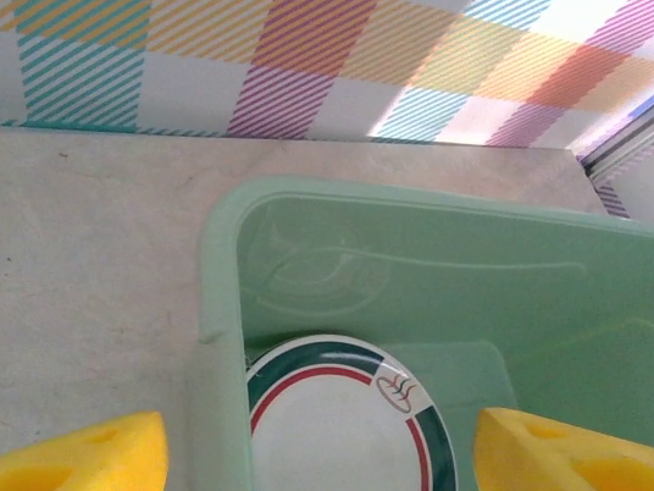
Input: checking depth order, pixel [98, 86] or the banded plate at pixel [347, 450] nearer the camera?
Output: The banded plate at pixel [347, 450]
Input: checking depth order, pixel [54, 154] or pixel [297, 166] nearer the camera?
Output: Pixel [54, 154]
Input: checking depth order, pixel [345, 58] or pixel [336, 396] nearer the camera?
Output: Pixel [336, 396]
